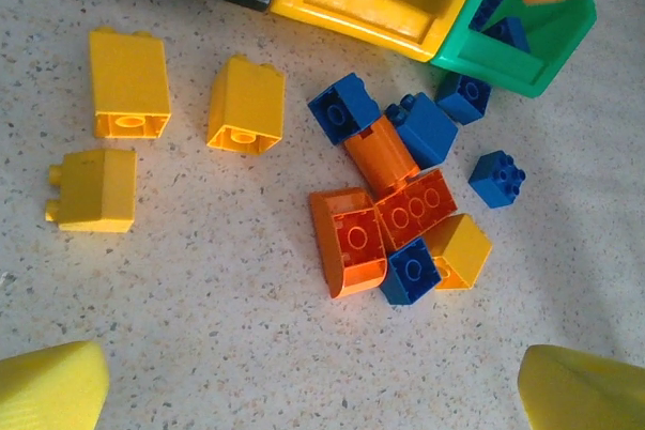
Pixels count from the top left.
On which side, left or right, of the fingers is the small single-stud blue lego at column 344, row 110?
right
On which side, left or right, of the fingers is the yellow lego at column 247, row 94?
left
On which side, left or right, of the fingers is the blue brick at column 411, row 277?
right
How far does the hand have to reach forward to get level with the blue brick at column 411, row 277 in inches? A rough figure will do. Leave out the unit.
6
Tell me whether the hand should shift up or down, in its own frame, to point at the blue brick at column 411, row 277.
down
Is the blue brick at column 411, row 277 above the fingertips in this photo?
yes
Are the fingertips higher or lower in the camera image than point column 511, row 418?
higher
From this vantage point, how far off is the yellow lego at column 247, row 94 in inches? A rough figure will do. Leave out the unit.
8
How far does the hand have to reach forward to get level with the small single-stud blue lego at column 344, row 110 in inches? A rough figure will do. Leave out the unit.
7
